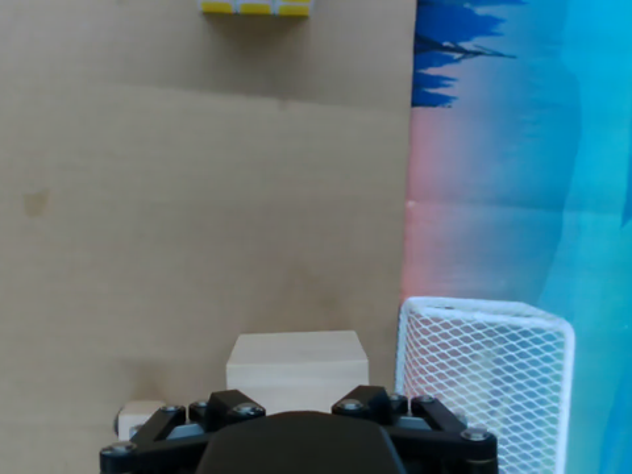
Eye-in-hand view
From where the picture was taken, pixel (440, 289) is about 320 mm away.
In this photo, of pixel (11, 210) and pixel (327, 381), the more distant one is pixel (11, 210).
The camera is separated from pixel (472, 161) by 316 mm.
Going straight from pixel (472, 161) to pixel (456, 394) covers 124 mm.
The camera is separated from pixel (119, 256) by 301 mm.
